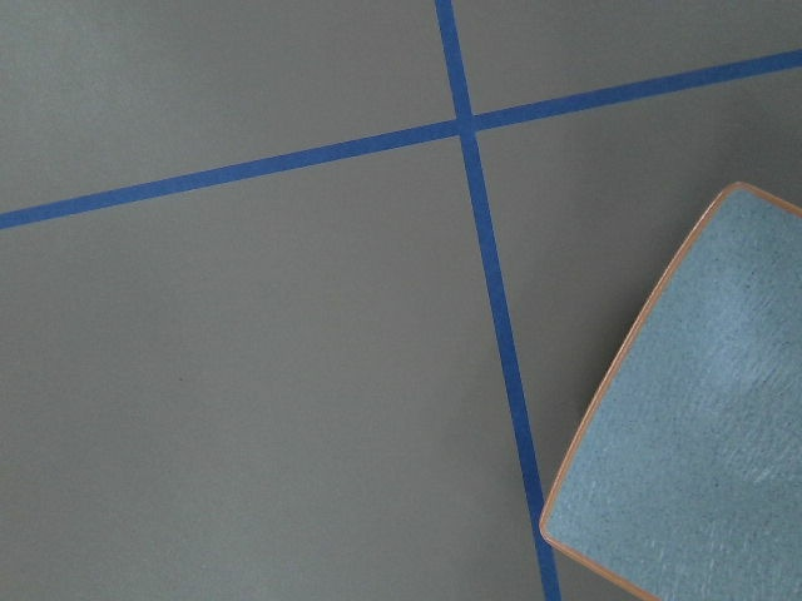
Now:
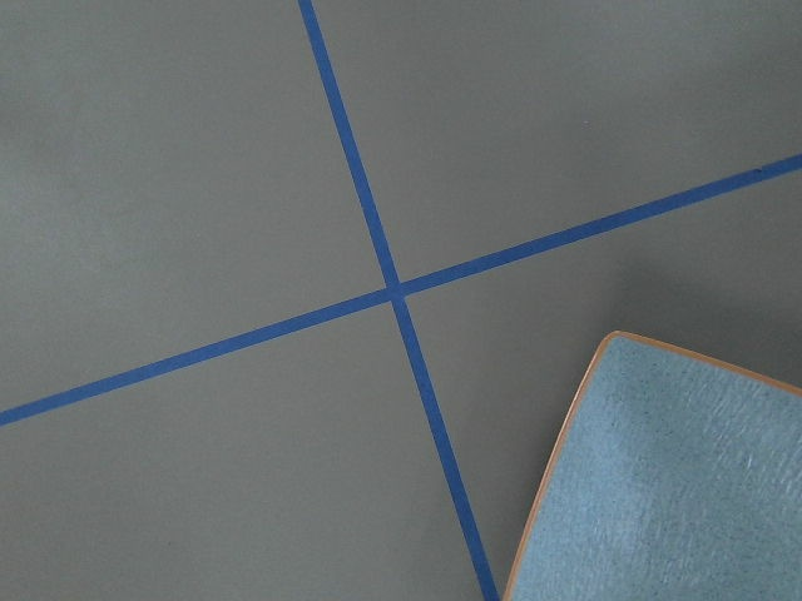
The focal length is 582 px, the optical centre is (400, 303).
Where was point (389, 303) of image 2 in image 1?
[456, 137]
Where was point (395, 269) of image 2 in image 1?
[468, 99]
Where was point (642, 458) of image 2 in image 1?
[732, 338]
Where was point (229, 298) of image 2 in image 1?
[270, 111]
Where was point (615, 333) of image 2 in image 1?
[736, 185]
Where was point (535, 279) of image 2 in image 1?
[631, 130]
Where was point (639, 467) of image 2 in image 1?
[727, 347]
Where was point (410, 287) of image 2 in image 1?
[484, 121]
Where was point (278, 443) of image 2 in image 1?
[312, 284]
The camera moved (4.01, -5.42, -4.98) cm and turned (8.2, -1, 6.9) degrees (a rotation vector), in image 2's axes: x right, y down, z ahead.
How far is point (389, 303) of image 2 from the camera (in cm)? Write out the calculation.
Match in image 1: (456, 137)
Lens distortion: small
Corrected for the turn = (456, 137) rotated by (-8.2, 1, -6.9) degrees = (450, 218)
Parallax in y = 218 - 303 = -85 px
Pixels from centre = 218 - 303 = -85 px
Depth = (focal length · move down - pixels from centre · move ahead) / parallax = (582 · (-5.42) - (-85) · (-4.98)) / (-85) = (-3154.44 - 423.3) / (-85) = -3577.74 / (-85) = 42.1 cm
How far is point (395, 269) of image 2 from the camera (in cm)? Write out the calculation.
Match in image 1: (468, 99)
Lens distortion: small
Corrected for the turn = (468, 99) rotated by (-8.2, 1, -6.9) degrees = (456, 181)
Parallax in y = 181 - 269 = -88 px
Pixels from centre = 181 - 303 = -122 px
Depth = (focal length · move down - pixels from centre · move ahead) / parallax = (582 · (-5.42) - (-122) · (-4.98)) / (-88) = (-3154.44 - 607.56) / (-88) = -3762 / (-88) = 42.8 cm
